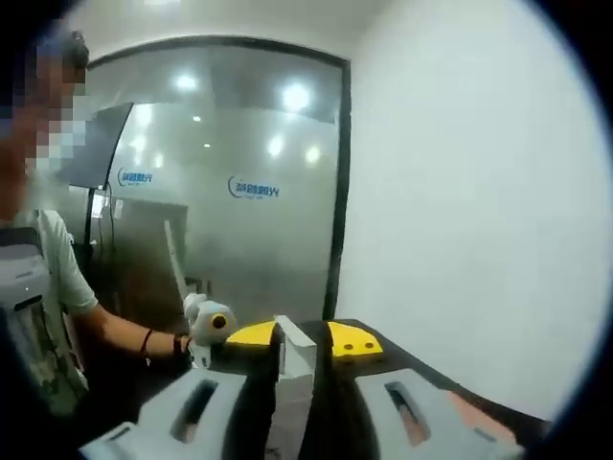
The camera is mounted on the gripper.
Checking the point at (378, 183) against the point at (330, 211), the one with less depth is the point at (378, 183).
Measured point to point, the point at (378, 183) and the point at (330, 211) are 33 cm apart.
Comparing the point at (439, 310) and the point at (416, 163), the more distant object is the point at (416, 163).
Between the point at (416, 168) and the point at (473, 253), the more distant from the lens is the point at (416, 168).
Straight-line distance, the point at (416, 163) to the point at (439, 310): 45 cm.
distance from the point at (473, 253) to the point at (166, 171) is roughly 122 cm
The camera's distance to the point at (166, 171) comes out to 80 cm.
